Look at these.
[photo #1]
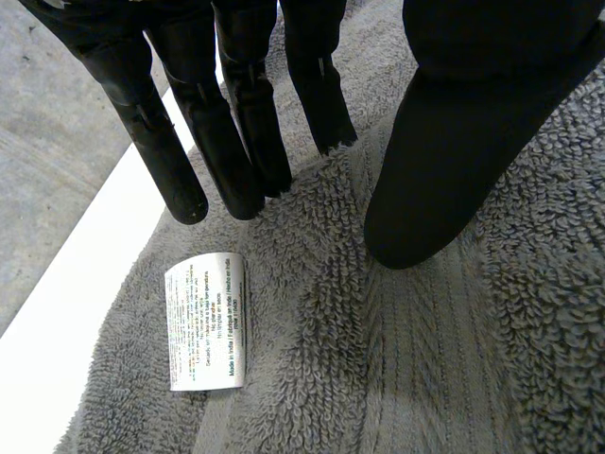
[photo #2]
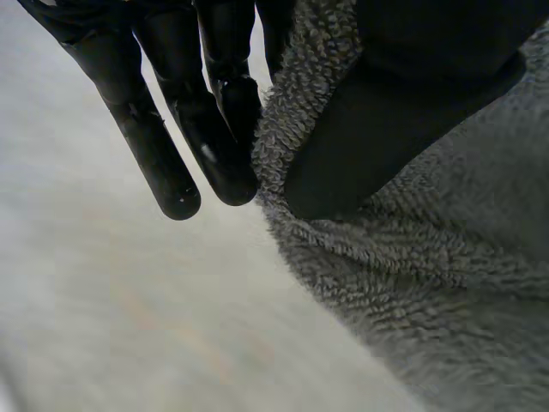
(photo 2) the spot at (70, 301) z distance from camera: 22 inches
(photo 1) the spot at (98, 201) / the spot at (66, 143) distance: 3 inches
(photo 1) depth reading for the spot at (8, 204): 17 inches
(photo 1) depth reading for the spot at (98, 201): 19 inches
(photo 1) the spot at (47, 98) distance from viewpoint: 19 inches
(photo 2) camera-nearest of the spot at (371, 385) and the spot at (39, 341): the spot at (371, 385)
